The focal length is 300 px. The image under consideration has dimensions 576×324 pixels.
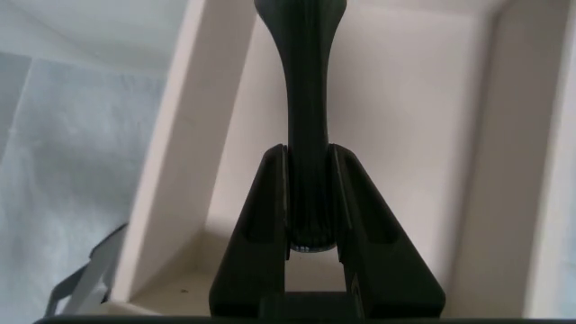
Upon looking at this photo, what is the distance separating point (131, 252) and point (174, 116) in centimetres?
14.1

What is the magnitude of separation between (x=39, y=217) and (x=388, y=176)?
1.10 metres

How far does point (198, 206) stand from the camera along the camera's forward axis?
1.258 feet

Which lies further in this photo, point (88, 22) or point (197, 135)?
point (88, 22)

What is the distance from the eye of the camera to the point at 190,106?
0.32 meters

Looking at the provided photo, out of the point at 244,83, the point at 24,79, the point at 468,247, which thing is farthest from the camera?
the point at 24,79

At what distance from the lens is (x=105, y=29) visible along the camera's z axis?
19.38 inches

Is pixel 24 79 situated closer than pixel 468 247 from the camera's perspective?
No

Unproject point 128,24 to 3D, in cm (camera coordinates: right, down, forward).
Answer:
(-24.6, -21.4, 45.7)

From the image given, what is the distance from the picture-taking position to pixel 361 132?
0.40m

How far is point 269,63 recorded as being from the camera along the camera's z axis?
42.9 cm

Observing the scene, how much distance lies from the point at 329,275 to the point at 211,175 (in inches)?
7.86

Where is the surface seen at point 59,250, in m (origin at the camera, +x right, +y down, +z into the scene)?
(-0.714, 0.282, 0.925)

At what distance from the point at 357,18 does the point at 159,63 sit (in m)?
0.43

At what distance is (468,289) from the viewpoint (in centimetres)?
30.9

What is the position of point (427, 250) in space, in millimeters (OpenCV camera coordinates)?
(180, 112, 369)

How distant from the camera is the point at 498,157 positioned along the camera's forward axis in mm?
302

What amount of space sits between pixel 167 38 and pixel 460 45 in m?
0.43

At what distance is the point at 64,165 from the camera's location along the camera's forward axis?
0.95 m

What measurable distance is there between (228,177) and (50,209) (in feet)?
2.83

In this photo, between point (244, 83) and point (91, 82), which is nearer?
point (244, 83)

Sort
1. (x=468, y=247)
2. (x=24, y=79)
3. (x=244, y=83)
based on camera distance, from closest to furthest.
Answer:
(x=468, y=247) < (x=244, y=83) < (x=24, y=79)

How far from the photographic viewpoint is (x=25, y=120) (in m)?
0.97
